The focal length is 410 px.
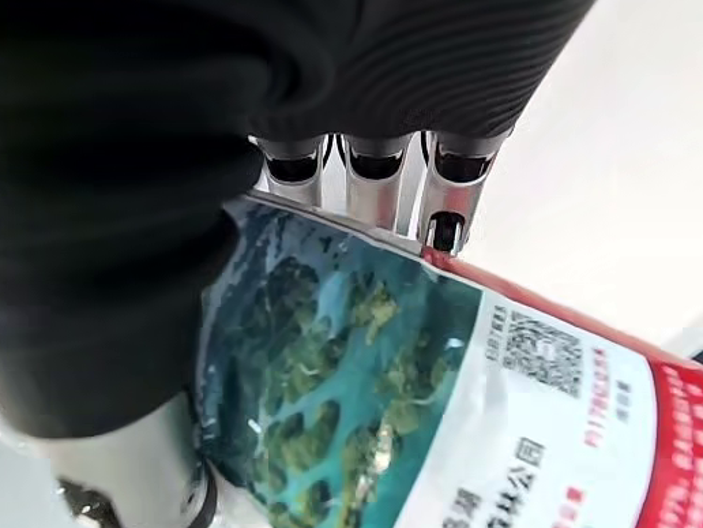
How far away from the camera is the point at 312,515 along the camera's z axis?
7.0 cm

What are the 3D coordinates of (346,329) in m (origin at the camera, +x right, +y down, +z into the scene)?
(-0.001, 0.013, 0.078)

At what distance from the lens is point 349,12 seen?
48 millimetres

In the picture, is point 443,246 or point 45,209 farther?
point 443,246

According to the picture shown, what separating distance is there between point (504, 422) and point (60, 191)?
0.07 m

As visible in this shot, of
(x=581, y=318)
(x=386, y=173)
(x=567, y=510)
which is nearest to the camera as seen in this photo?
(x=567, y=510)

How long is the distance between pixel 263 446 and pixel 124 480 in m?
0.02

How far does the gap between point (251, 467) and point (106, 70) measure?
0.07 m

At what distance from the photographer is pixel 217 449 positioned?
7.8 centimetres

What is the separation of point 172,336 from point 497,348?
0.184ft

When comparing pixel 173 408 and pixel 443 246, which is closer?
pixel 173 408

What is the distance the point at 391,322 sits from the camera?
0.255ft

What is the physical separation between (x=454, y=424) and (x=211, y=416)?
0.05 meters

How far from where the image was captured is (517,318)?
8.1 cm

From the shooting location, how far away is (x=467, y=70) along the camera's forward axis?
64mm

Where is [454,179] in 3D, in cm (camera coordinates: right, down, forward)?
(3.1, -2.5, 12.5)

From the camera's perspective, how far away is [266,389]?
7.7 cm

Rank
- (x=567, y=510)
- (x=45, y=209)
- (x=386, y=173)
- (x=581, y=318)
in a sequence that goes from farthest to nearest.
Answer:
(x=386, y=173) > (x=581, y=318) > (x=567, y=510) > (x=45, y=209)

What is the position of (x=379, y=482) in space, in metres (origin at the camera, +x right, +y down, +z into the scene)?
(0.005, 0.036, 0.067)

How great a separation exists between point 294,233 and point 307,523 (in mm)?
56

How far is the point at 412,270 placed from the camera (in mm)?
84

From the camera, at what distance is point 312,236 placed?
0.09m

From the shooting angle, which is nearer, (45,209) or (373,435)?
(45,209)
